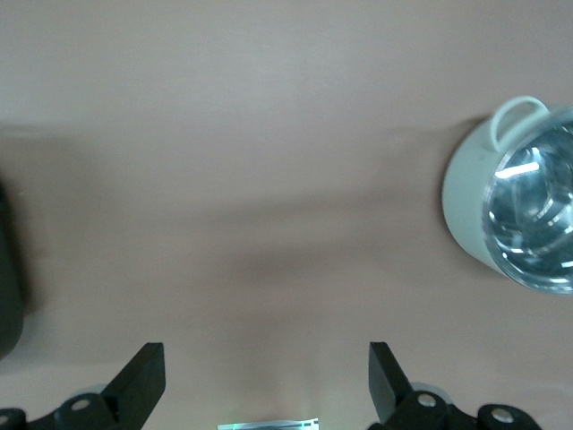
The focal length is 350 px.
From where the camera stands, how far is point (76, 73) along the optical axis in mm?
494

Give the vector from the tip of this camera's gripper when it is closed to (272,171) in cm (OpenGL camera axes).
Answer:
(-1.5, 13.5, -36.9)

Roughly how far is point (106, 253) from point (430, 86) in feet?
1.852

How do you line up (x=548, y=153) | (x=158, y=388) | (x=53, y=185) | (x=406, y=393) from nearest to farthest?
(x=406, y=393)
(x=158, y=388)
(x=548, y=153)
(x=53, y=185)

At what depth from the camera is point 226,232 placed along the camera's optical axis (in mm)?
556

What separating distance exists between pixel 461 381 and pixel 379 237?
0.325m

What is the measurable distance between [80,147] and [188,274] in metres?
0.255

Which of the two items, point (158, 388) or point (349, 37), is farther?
point (349, 37)

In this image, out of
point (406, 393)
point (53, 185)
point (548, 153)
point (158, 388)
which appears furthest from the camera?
point (53, 185)

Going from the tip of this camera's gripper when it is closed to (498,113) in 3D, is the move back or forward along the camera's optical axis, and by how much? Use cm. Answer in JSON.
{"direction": "forward", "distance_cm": 23.7}

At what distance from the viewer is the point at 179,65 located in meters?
0.493

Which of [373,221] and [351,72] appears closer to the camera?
[351,72]

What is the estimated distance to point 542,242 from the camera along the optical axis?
508mm

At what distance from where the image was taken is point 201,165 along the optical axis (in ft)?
1.731

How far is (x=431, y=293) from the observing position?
586 mm

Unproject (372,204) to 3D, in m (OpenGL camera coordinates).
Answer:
(0.130, 0.022, -0.548)

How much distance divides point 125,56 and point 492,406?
0.563 metres

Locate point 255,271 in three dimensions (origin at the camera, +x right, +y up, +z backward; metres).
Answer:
(-0.055, -0.087, -0.573)

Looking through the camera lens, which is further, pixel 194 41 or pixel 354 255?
pixel 354 255

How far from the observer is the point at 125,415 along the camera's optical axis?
118mm

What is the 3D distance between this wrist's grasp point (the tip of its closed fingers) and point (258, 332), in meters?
0.459

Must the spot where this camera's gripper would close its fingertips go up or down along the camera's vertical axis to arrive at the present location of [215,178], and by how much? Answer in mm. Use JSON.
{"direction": "up", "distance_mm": 124}

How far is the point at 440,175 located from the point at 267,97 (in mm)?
290

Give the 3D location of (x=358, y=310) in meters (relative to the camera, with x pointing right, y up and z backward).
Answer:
(0.118, -0.156, -0.592)

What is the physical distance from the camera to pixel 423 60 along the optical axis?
496 mm

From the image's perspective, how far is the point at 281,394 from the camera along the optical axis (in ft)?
2.080

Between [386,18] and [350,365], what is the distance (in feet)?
1.839
